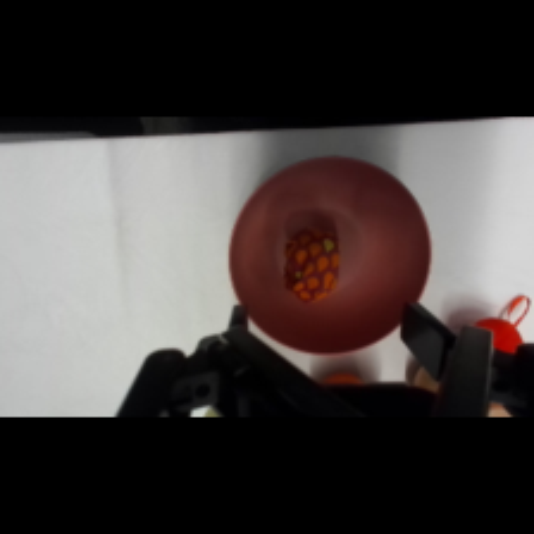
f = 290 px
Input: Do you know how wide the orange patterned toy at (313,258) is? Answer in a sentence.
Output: The orange patterned toy at (313,258) is roughly 0.045 metres across.
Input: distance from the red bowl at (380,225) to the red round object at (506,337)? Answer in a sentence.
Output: The segment joining the red bowl at (380,225) and the red round object at (506,337) has a length of 0.154 metres.
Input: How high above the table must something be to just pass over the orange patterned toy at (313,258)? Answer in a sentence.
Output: The top of the orange patterned toy at (313,258) is 0.059 metres above the table.
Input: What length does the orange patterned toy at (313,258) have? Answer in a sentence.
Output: At full length, the orange patterned toy at (313,258) measures close to 0.064 metres.
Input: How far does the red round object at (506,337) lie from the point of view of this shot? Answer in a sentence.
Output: In this image, the depth of the red round object at (506,337) is roughly 0.266 metres.
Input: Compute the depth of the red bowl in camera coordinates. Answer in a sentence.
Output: The red bowl lies at roughly 0.286 metres from the camera.
